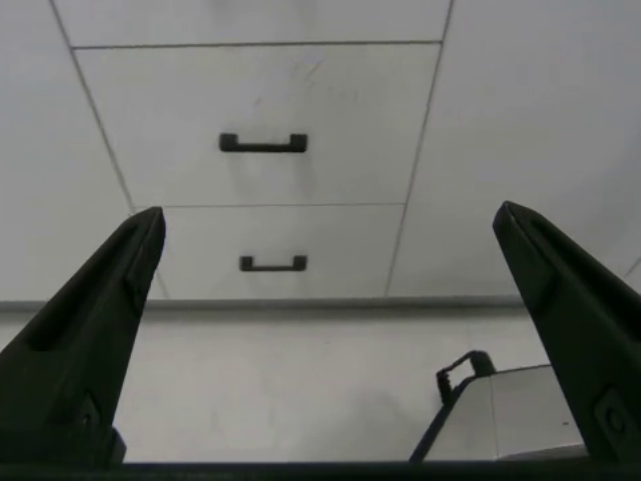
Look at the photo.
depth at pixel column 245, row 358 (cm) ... 77.2
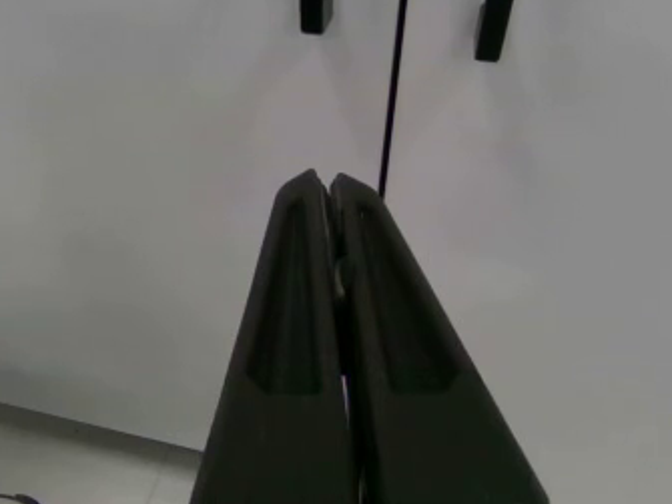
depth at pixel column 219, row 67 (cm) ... 33.6
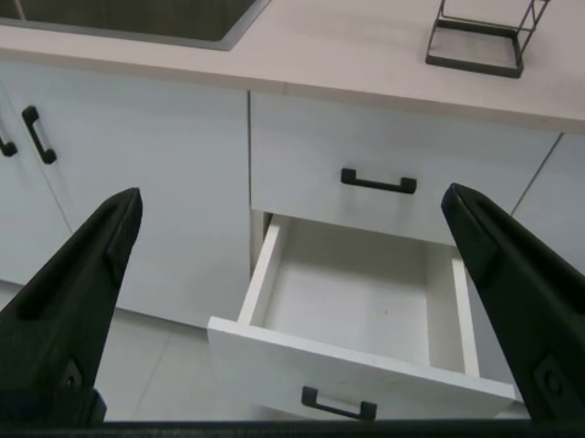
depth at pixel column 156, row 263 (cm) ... 80.5
